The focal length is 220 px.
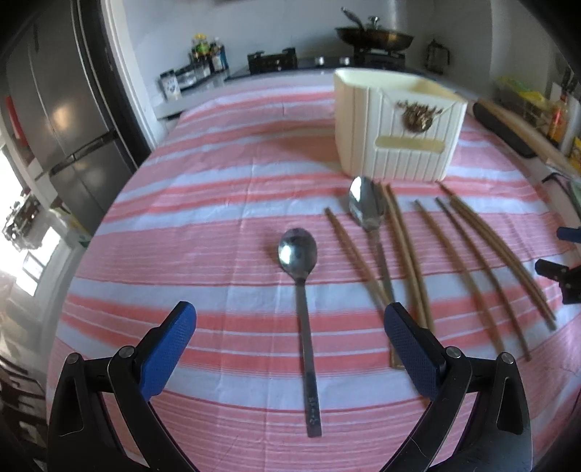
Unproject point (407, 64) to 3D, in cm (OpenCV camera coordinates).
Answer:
(59.6, -88.1, 74.3)

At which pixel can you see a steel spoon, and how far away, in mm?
(303, 291), 189 mm

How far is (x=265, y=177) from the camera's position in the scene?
29.2cm

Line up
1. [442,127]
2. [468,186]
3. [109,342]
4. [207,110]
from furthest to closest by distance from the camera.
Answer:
[207,110]
[468,186]
[442,127]
[109,342]

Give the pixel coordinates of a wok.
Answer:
(374,36)

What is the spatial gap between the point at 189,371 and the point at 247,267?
112 millimetres

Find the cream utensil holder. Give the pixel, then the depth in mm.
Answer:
(396, 127), 203 mm

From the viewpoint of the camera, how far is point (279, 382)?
14.3 centimetres

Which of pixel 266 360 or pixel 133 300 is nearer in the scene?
pixel 266 360

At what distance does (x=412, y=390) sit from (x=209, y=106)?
72.3cm

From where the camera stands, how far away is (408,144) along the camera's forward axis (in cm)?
21.8

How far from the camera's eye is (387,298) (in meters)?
0.17

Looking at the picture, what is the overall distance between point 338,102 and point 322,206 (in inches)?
5.93

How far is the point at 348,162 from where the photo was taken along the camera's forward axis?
0.865 ft

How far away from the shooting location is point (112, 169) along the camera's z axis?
699mm

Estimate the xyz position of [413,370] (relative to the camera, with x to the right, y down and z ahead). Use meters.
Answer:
(0.051, 0.053, 0.070)

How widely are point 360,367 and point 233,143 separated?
0.39m

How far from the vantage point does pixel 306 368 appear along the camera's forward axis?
148 mm

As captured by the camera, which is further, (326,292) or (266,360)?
(326,292)

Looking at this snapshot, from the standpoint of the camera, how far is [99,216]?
3.111 ft

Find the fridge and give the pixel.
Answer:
(73, 109)
